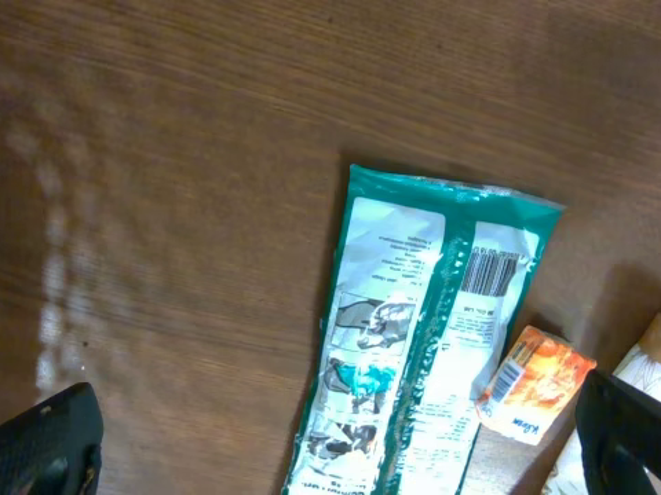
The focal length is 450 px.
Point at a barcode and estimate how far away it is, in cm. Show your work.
Position in the image: (490, 268)
Endpoints: (484, 295), (497, 250)
Apparent size = √((497 - 484)² + (295 - 250)²) = 47 px
Real size ≈ 3.1 cm
Depth = focal length · real size / apparent size = 450 · 3.1 / 47 = 29.7 cm
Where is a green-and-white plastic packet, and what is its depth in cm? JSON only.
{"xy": [442, 239], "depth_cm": 28.1}
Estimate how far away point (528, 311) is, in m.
0.32
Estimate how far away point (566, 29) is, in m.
0.27
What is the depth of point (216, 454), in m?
0.34
